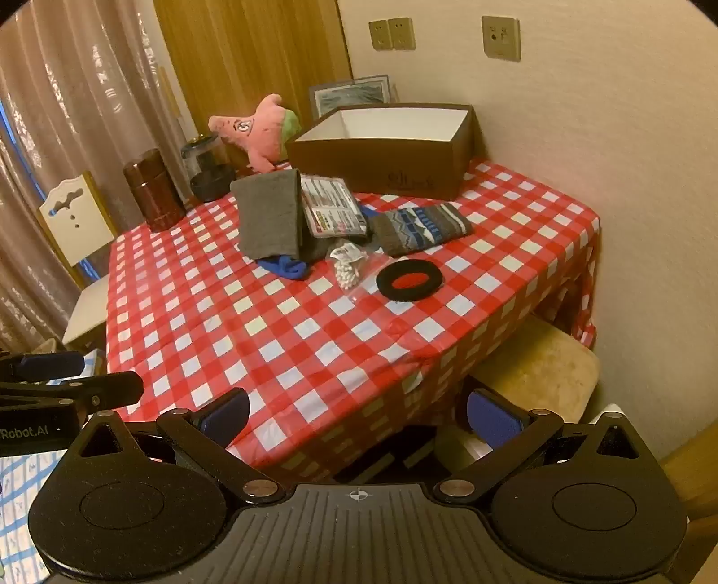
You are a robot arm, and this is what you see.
> In three-dimensional space, how far apart are the spot at pixel (x=421, y=168) and the spot at pixel (x=175, y=161) in inches? Just the number.
56.7
> What's the depth of the spot at pixel (x=527, y=301) in this frame in inches? Just the number.
17.1
> does the spot at pixel (x=323, y=277) sit further than 40 in away from the lens
Write 1 for yes and 0 for no.
0
> How far away does the spot at pixel (x=548, y=418) sit from the point where this was shot in inches? Just the number.
3.0
> Determine whether the spot at pixel (x=175, y=161) or the spot at pixel (x=395, y=79) is closer to the camera.
spot at pixel (x=395, y=79)
> I want to know how far the spot at pixel (x=421, y=168) is from the camera. I need it in inches. Just the number.
20.9
> Estimate the camera's range to the spot at pixel (x=369, y=393). I need it in inches. Just the number.
13.8
> Can you measure the spot at pixel (x=548, y=418) to the spot at pixel (x=527, y=301) in inches? Just the number.
16.0
